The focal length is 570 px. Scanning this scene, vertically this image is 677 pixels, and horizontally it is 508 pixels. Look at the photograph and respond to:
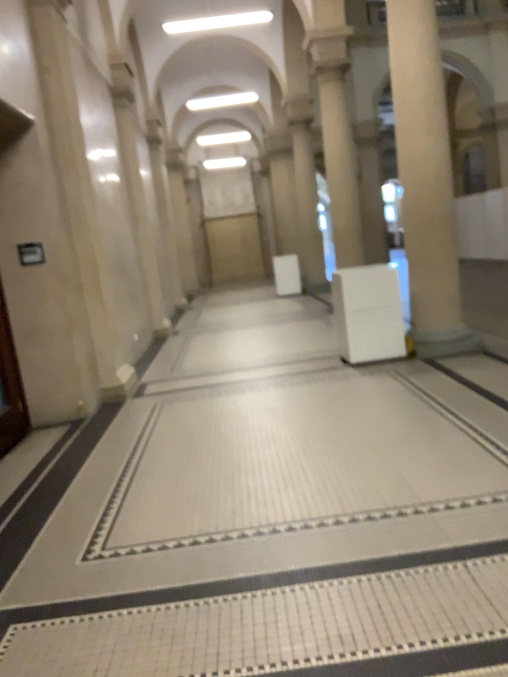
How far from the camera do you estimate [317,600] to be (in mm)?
2264

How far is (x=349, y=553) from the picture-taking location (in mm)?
2553

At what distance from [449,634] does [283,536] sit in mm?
956

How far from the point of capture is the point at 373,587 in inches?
90.4

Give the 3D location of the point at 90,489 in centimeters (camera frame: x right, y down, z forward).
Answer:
(-106, 98, 368)

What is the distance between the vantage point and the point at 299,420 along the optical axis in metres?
4.49

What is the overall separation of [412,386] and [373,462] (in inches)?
65.8

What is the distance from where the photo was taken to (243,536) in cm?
283

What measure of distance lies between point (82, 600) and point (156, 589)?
320 millimetres

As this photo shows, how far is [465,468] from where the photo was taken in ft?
10.6

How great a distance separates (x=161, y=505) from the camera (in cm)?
332

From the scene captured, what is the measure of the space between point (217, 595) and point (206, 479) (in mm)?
1252

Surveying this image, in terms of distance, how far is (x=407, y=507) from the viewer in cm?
288

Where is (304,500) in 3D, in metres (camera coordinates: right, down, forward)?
(0.27, 0.89, 3.13)

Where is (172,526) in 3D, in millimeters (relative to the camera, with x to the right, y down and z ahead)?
(-440, 1007, 3043)

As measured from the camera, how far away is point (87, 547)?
115 inches
